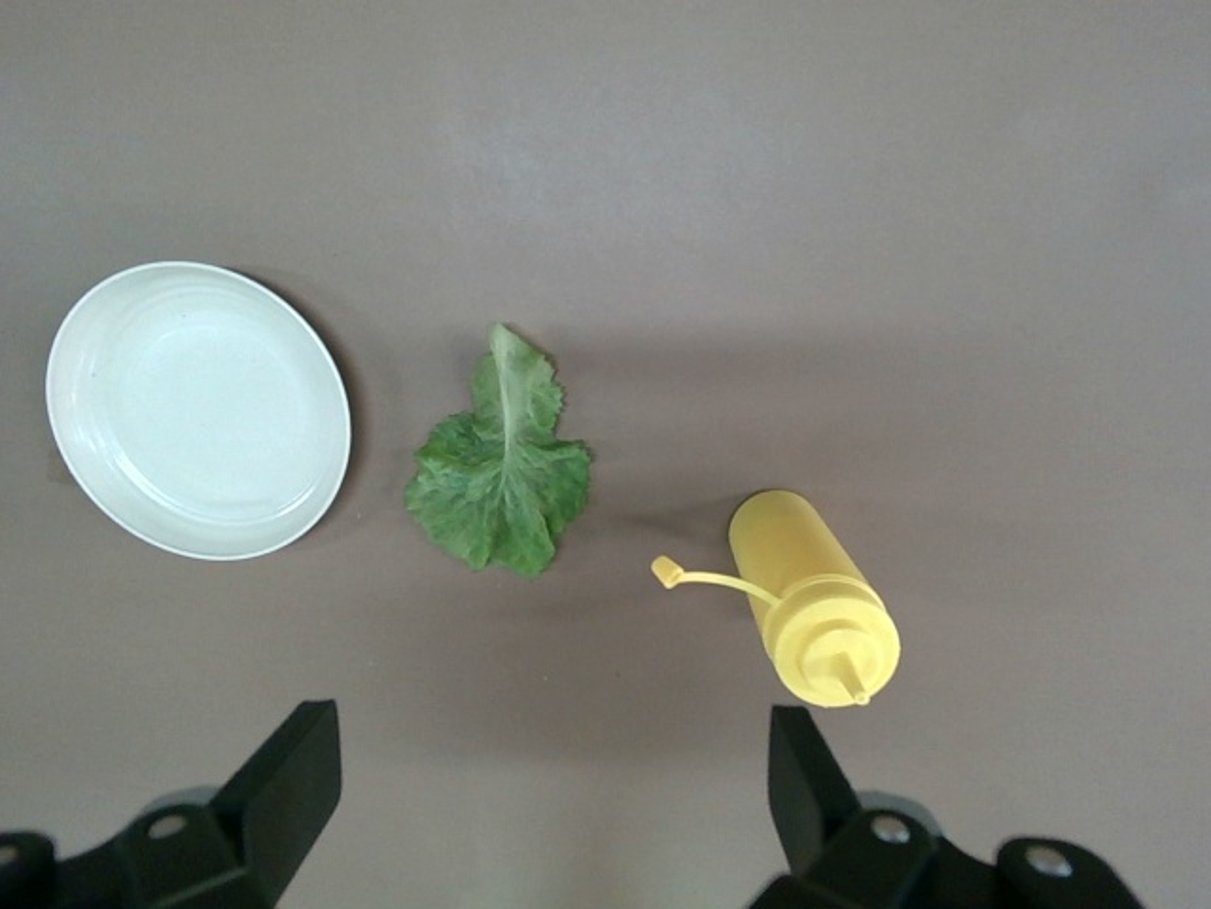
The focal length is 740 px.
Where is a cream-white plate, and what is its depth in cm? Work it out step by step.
Pixel: (199, 406)
Edges: (84, 296), (312, 525)
Span in pixels = √((312 - 84)² + (525 - 296)²) = 323 px
Real span ≈ 20.0 cm
Distance = focal length × real span / span in pixels = 740 × 20.0 / 323 = 45.8 cm
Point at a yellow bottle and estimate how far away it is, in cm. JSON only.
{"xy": [829, 639], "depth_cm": 34.8}
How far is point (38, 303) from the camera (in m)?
0.482
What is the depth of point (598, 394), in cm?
49.3
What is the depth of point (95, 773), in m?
0.580
